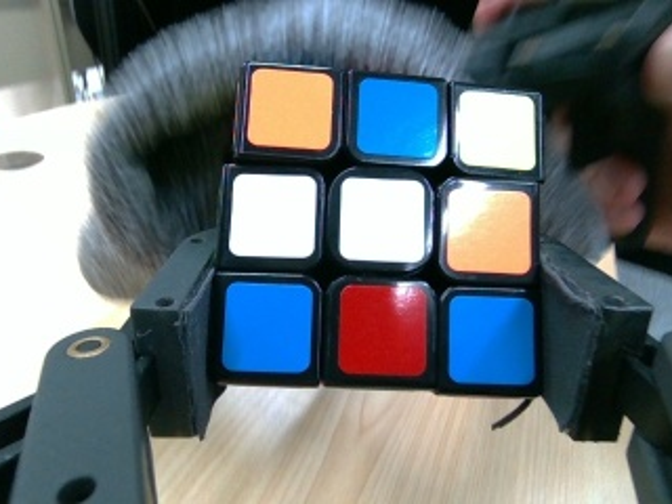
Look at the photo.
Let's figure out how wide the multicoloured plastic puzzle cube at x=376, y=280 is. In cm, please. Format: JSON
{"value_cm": 6.0}

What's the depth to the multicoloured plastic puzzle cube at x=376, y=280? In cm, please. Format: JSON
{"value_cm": 8.5}

